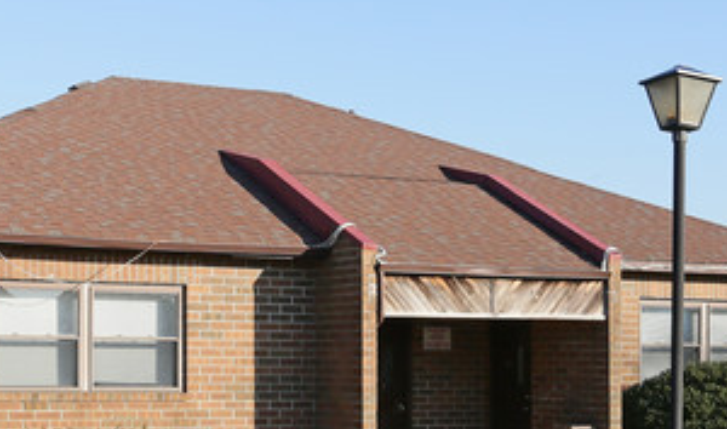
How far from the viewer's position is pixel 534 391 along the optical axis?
19.3 metres

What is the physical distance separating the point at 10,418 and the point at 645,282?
9005 mm

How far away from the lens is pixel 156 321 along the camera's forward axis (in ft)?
53.3

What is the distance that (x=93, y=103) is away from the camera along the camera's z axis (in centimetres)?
2075

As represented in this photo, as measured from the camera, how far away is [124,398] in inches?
624

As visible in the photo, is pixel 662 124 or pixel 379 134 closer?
pixel 662 124

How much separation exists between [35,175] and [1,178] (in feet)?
1.66

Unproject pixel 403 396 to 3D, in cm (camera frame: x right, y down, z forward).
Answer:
(55, 251, 1952)

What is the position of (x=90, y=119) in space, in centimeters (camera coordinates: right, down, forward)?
(-389, -135, 2000)

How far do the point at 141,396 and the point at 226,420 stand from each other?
109 centimetres

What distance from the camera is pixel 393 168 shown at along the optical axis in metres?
21.2

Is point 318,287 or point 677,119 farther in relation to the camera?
point 318,287

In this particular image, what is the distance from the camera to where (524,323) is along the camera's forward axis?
64.3 ft

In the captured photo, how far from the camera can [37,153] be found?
18.0 metres

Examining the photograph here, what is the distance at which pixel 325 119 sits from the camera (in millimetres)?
22904

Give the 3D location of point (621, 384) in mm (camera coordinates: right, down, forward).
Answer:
(3403, 2250, 18962)

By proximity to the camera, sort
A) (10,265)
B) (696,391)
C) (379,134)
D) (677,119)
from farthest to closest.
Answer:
(379,134) → (696,391) → (10,265) → (677,119)

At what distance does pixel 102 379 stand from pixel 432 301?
4.00 metres

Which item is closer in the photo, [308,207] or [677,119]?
[677,119]

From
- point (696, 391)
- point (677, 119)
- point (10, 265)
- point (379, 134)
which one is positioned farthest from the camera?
point (379, 134)

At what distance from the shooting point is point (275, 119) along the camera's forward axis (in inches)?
868

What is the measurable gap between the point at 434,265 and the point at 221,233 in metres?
2.56

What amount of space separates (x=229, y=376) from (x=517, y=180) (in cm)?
761
